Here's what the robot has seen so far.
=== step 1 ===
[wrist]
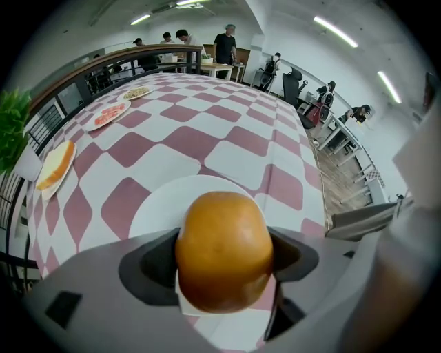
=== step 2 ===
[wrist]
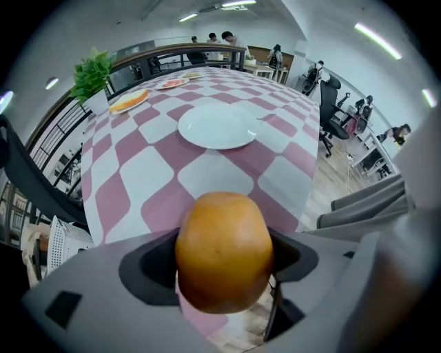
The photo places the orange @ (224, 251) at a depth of 3 in.
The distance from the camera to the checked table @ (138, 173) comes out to 5 in.
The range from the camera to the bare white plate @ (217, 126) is 7 in.
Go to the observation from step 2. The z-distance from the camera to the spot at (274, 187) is 5 in.
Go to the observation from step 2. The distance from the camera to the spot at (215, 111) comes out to 8 in.
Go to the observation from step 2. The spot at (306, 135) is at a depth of 8 in.
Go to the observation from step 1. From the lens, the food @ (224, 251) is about 3 in away.
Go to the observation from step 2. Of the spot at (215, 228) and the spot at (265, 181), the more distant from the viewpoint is the spot at (265, 181).
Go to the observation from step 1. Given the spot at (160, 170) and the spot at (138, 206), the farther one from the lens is the spot at (160, 170).
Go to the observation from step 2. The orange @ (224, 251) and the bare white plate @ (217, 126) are 8 in apart.
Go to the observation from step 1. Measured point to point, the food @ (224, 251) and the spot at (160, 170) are 5 in apart.
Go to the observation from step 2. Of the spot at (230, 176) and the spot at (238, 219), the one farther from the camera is the spot at (230, 176).
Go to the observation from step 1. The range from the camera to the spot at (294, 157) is 8 in.
